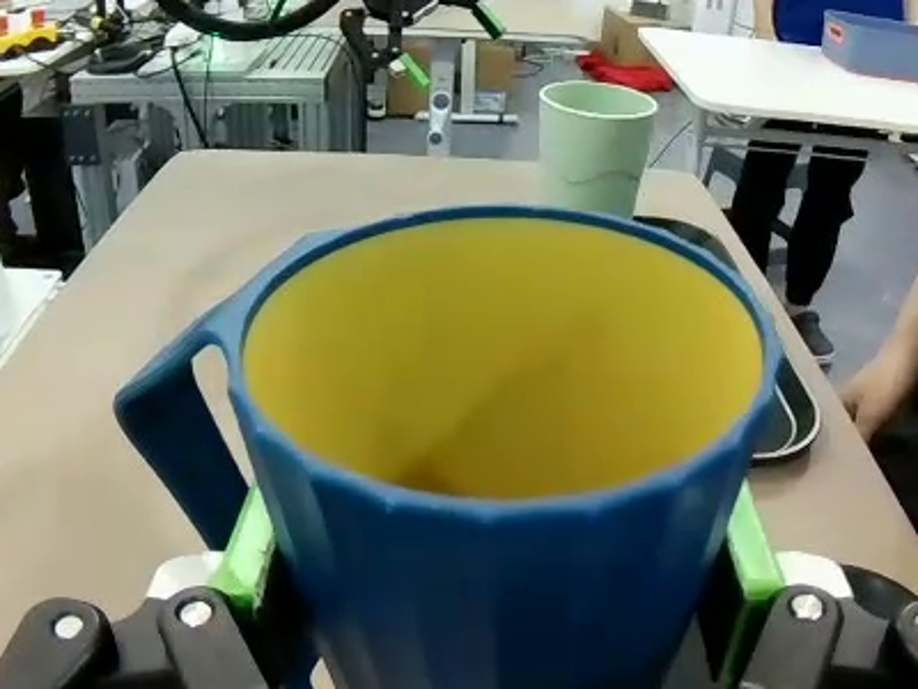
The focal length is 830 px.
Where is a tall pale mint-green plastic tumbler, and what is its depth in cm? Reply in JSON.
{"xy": [595, 125], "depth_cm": 56.9}
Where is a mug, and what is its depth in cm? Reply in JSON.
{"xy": [499, 403], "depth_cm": 14.9}
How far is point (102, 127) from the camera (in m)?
1.739
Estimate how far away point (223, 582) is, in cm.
9.8
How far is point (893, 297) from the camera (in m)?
2.543
